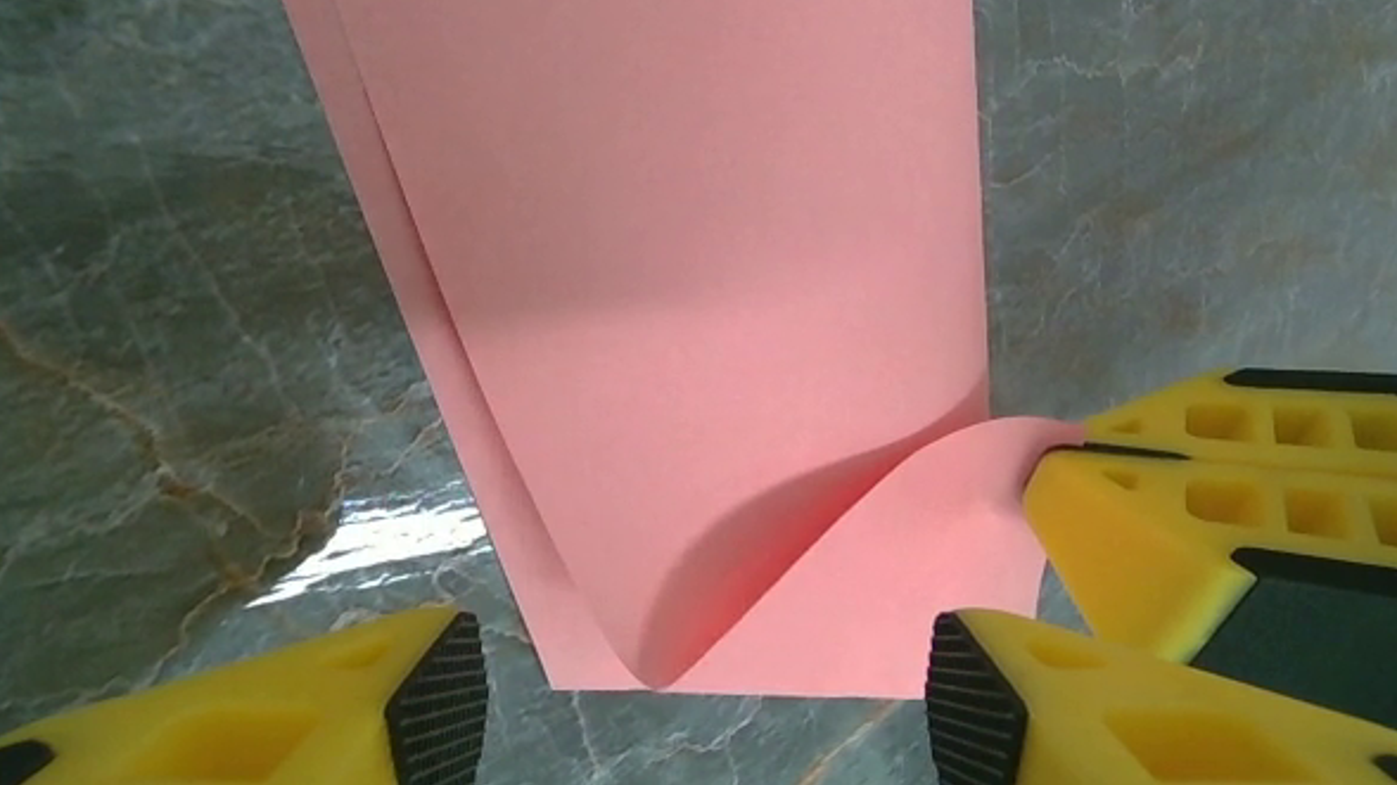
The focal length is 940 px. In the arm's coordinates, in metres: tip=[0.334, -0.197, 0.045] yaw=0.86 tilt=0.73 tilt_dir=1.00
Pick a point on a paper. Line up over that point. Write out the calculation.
Paper: pixel (648, 100)
Spot straight below the gripper: (530, 510)
Offset right in the picture ≈ 0.021 m
Offset up in the picture ≈ 0.050 m
Picture right, in the arm's axes = (cos(yaw), sin(yaw)) = (cos(0.86), sin(0.86)) = (0.652, 0.758)
Picture up, in the arm's axes = (-sin(yaw), cos(yaw)) = (-0.758, 0.652)
Move = offset right * picture right + offset up * picture up = 0.021 * (0.652, 0.758) + 0.050 * (-0.758, 0.652) = (-0.024, 0.049) m
New position = tip + move = (0.334, -0.197) + (-0.024, 0.049) = (0.310, -0.148) m
Length of the move = sqrt((-0.024)^2 + 0.049^2) = 0.055 m
Lined up to begin with (within 0.02 m)? 0.055 >= 0.02, so no
